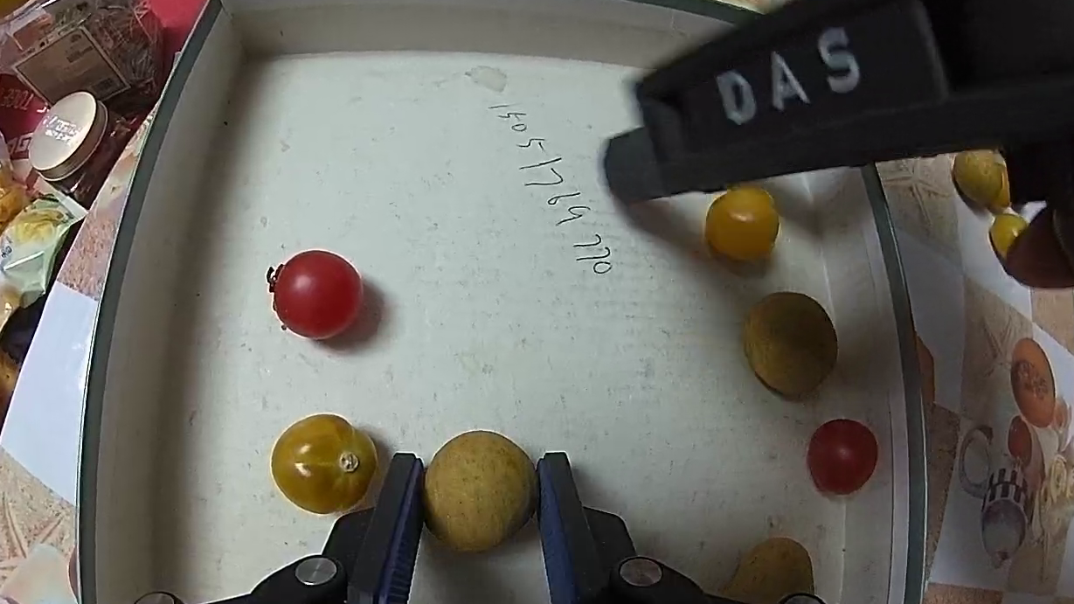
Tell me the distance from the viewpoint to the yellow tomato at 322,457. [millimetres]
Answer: 110 millimeters
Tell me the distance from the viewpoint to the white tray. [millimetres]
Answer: 158 millimeters
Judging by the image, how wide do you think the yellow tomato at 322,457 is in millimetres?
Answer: 23 millimeters
